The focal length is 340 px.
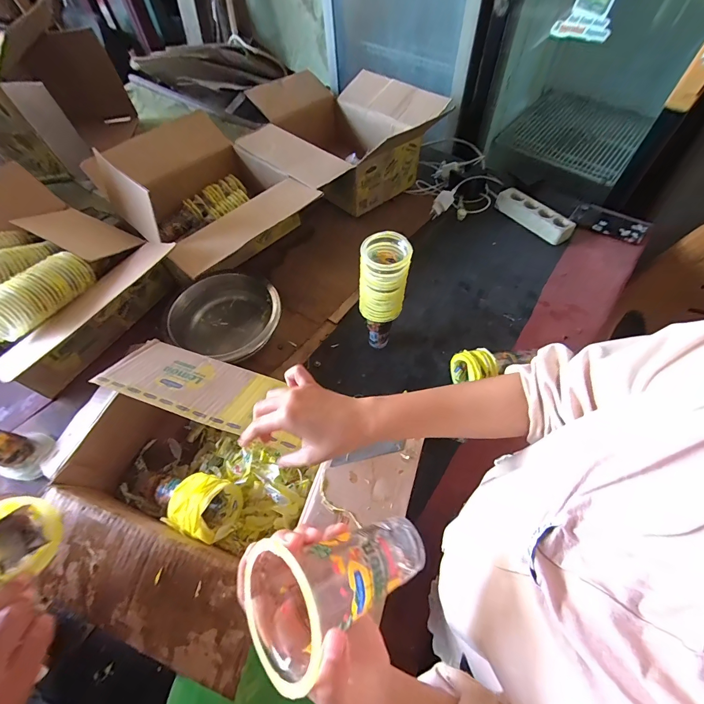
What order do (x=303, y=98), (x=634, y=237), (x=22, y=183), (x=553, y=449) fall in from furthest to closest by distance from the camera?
(x=303, y=98) → (x=634, y=237) → (x=22, y=183) → (x=553, y=449)

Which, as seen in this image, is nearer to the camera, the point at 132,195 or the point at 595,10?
the point at 132,195

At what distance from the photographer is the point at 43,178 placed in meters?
0.952

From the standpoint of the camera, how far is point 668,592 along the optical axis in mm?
178

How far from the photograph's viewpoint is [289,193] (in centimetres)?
72.5

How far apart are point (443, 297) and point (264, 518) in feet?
1.805

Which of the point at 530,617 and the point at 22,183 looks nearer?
the point at 530,617

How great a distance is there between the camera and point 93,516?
43.7cm

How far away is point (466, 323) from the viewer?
72.3cm

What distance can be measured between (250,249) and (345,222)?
0.250 meters

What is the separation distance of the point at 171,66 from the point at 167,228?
2.457 feet

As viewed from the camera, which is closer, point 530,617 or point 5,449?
point 530,617

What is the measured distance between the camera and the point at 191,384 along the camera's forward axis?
494mm

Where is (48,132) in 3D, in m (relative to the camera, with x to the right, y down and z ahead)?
(-0.767, -0.555, 0.867)

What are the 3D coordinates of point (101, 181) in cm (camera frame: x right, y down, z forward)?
(-54.3, -37.1, 74.6)

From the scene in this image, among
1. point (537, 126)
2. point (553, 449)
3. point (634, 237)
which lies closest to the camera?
point (553, 449)

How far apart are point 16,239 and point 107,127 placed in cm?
68.5

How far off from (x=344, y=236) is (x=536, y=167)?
762mm

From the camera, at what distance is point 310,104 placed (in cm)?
100.7

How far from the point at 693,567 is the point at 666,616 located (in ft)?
0.101

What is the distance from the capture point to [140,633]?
400mm

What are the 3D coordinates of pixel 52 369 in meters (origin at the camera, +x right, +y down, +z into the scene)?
(-0.562, 0.033, 0.645)

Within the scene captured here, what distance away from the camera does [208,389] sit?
492 millimetres
